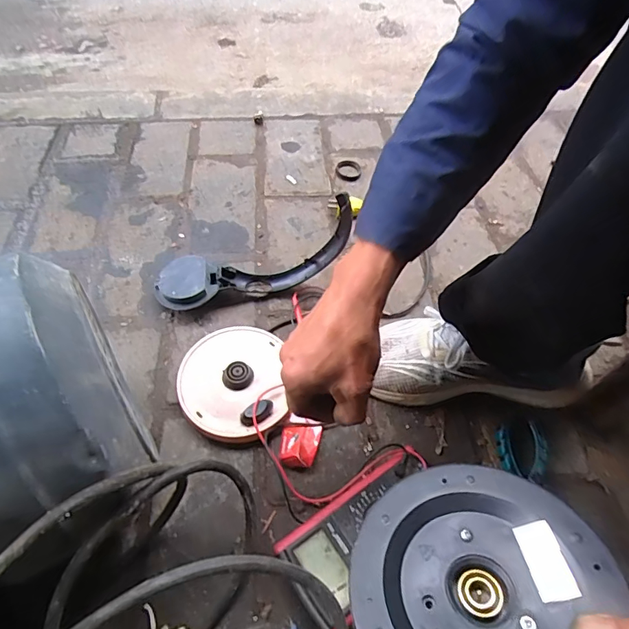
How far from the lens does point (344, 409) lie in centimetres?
36.8

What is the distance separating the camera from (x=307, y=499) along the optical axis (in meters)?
0.476

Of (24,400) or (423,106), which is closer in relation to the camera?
(24,400)

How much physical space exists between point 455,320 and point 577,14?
24.1 centimetres

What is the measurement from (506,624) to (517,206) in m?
0.691

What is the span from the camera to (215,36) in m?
1.516

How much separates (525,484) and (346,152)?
68.7 centimetres

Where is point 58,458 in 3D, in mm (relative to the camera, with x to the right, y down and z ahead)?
(-167, 94, 284)

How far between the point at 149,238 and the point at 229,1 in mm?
1493

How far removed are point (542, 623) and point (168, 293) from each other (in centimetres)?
49.7

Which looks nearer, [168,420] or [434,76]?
[434,76]

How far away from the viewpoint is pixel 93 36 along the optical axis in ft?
5.331

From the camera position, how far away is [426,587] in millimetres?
281

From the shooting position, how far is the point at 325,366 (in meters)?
0.351

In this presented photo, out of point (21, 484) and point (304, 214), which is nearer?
point (21, 484)

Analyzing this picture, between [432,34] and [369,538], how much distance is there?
1.684m

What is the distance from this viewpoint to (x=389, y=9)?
1650 millimetres

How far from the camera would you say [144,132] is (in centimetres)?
86.0

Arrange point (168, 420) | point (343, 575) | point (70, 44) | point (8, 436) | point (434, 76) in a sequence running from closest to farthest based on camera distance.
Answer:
point (8, 436) → point (434, 76) → point (343, 575) → point (168, 420) → point (70, 44)

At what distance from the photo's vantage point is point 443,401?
0.548m

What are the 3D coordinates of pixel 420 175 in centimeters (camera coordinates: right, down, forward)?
(7.9, -10.5, 33.6)

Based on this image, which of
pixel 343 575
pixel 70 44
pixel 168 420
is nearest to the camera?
pixel 343 575

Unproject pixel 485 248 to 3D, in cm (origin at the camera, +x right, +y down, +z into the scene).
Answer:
(27.5, -10.8, 72.8)
